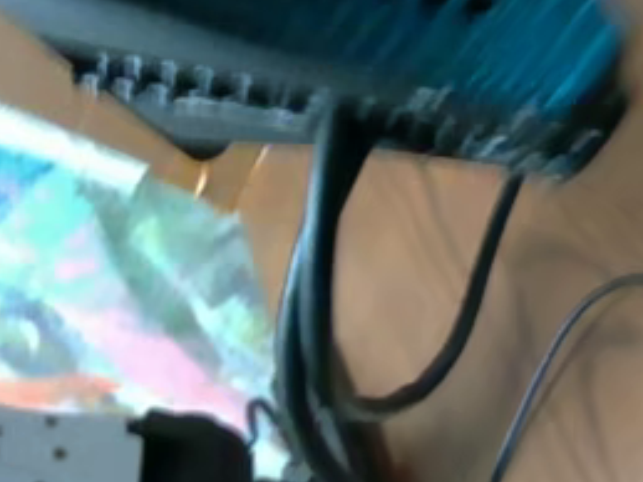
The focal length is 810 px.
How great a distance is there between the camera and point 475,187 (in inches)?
21.62

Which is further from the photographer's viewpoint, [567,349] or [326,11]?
[567,349]

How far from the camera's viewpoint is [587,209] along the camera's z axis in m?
0.438

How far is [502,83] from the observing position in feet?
0.275

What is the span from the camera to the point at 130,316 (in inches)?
41.72

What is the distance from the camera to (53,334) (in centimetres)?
105.0

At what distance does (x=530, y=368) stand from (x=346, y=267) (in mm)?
265

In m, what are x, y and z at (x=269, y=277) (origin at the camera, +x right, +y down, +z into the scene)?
(-0.047, 0.036, 0.820)

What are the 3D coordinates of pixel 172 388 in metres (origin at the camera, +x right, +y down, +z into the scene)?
(-0.192, 0.198, 1.117)

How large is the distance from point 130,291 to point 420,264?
0.559 meters

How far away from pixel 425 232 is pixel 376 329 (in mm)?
81

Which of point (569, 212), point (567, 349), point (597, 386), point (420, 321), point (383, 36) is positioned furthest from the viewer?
point (420, 321)

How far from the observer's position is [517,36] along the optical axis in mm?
84

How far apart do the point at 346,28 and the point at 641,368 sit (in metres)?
0.321

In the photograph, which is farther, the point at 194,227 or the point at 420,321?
the point at 194,227

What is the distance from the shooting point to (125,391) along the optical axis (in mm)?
1108

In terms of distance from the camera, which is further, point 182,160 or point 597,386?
point 182,160

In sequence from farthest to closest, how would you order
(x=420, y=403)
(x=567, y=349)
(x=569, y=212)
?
(x=420, y=403) → (x=569, y=212) → (x=567, y=349)

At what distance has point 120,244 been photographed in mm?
1015

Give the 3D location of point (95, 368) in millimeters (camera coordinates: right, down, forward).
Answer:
(-278, 164, 1084)

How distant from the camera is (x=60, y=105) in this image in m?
0.917

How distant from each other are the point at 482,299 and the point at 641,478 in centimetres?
17.7

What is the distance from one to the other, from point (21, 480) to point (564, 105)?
0.364m
